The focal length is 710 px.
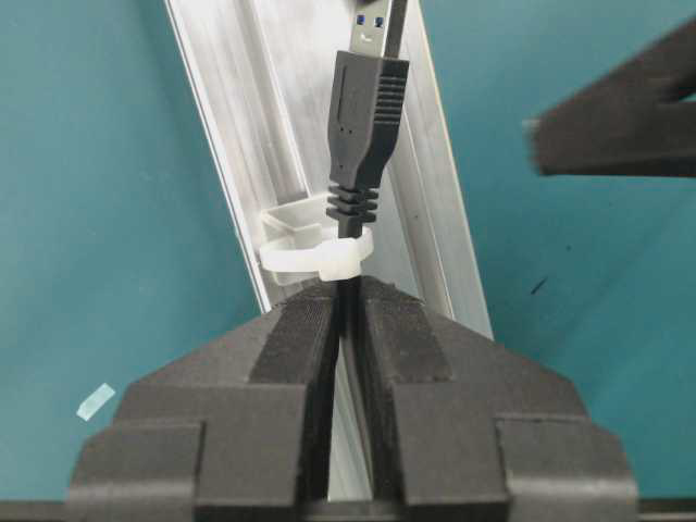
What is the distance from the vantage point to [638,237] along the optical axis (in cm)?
23.4

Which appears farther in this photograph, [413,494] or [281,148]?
[281,148]

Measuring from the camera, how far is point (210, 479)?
7.8 centimetres

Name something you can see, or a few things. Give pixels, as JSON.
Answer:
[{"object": "USB cable", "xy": [368, 103]}]

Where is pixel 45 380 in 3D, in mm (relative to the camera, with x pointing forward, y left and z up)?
(199, 84, -31)

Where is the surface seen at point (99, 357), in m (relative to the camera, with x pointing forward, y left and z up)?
(0.201, 0.070, -0.024)

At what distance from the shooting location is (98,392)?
20.3 centimetres

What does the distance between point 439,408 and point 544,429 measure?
0.013 m

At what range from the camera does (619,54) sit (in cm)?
21.8

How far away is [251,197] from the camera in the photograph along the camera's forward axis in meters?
0.180

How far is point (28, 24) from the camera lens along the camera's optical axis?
0.591ft

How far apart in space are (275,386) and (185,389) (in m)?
0.012

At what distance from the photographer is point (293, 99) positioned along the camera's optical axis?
0.179 metres

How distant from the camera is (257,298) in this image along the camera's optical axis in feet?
0.682

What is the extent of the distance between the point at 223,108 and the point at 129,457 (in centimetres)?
11.4

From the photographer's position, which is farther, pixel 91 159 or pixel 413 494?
pixel 91 159

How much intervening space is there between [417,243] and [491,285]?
0.168 feet

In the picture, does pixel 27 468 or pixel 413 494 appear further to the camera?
pixel 27 468
